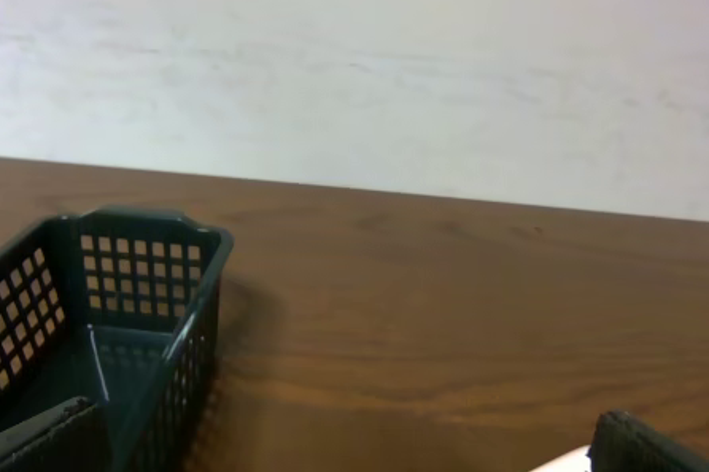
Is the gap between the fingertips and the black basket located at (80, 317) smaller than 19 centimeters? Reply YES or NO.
NO

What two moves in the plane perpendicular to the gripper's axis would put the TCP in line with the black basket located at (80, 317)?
18.7 centimeters to the left, 11.7 centimeters down

